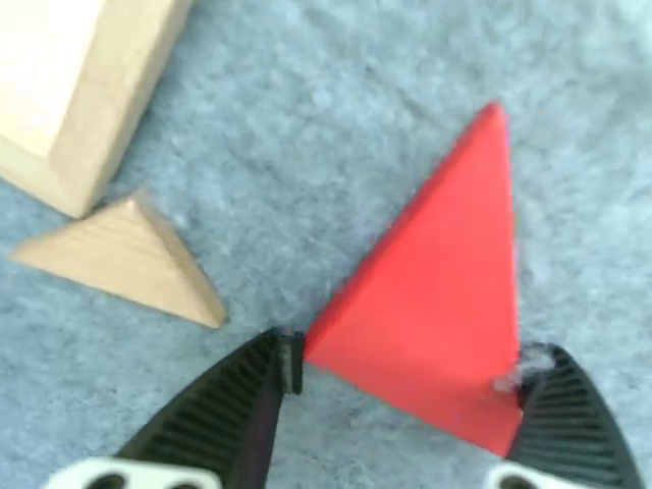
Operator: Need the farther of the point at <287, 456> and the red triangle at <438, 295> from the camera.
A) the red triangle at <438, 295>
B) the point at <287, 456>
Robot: B
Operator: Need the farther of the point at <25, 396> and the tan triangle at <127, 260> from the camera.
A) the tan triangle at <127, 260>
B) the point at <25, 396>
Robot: B
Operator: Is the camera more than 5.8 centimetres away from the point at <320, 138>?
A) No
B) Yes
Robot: B
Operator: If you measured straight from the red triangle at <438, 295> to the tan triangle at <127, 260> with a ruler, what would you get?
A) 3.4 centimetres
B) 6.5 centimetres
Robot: B
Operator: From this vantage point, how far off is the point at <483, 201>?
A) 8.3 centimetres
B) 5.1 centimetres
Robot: A
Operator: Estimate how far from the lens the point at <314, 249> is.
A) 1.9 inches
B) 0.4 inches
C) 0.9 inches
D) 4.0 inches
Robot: D
